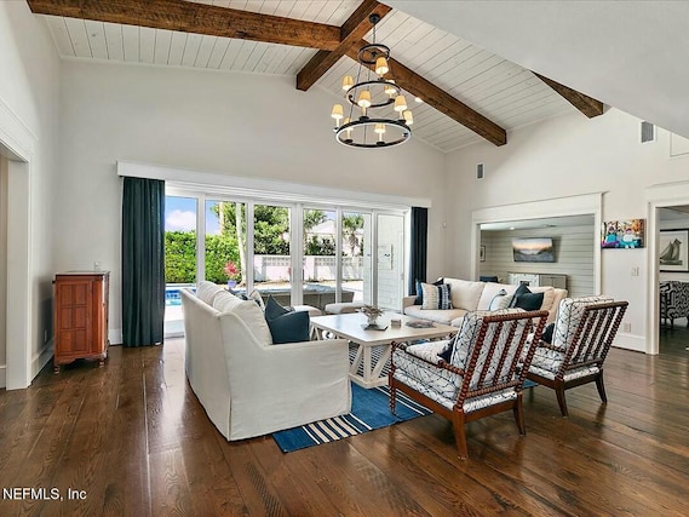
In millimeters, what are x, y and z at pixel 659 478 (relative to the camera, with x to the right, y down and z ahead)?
(1844, 1292, 2240)

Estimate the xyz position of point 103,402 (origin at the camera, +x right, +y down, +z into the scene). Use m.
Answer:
(-2.07, 1.24, 3.23)

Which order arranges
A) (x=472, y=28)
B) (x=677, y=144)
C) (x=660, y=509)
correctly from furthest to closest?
(x=677, y=144) > (x=660, y=509) > (x=472, y=28)

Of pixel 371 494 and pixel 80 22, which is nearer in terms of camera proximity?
pixel 371 494

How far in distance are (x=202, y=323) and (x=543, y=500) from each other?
8.36ft

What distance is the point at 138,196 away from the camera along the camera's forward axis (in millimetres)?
5217

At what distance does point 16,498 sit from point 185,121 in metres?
4.96

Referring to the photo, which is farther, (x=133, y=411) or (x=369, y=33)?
(x=369, y=33)

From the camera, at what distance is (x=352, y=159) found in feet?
23.2

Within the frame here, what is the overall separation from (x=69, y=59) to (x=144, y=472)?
210 inches

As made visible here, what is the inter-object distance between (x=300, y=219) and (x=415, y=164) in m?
2.84

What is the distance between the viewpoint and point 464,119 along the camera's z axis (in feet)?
22.1

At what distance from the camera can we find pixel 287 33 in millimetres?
4824

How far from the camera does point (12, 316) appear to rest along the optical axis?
11.3 feet

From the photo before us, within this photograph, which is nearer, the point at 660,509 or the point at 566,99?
the point at 660,509

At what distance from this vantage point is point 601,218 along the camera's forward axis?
5.78 metres

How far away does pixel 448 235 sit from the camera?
8293mm

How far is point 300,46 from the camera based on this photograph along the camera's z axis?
16.8 feet

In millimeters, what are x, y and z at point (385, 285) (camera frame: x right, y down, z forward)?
(839, 545, 7764)

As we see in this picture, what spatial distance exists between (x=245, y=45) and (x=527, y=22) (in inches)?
191

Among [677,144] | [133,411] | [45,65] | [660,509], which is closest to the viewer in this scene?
[660,509]

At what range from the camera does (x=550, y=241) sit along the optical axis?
9993 millimetres

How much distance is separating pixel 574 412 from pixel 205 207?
5.36 metres
